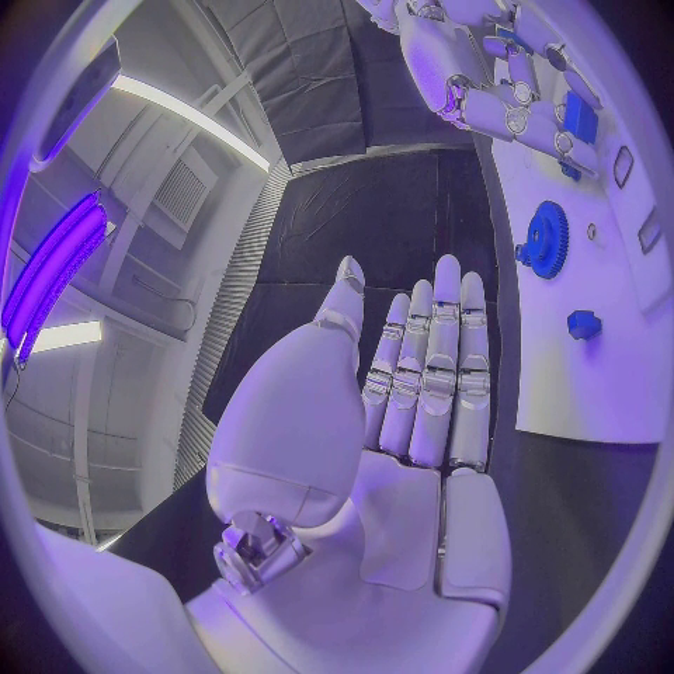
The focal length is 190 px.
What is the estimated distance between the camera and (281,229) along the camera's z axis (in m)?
1.274

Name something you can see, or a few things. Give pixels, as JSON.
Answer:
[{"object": "small blue block", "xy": [584, 323]}]

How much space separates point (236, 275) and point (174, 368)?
99.9 centimetres

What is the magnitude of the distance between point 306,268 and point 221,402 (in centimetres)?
78.5

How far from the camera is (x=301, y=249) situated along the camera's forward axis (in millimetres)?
1110

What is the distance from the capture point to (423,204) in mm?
764

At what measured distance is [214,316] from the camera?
59.89 inches

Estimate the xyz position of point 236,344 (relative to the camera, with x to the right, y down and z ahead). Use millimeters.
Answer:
(-652, 31, 1117)

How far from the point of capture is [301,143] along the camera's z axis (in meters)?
0.994

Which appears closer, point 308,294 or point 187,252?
point 308,294

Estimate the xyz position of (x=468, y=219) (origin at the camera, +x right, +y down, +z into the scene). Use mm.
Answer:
(537, -399, 648)

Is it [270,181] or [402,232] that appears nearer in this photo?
[402,232]

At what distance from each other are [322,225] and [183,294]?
1.729 m

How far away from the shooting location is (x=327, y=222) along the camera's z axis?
105.1 cm

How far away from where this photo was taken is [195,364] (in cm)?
148.0

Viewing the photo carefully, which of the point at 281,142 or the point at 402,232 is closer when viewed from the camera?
the point at 402,232

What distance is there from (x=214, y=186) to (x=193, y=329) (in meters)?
1.557

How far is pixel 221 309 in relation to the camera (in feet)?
4.871
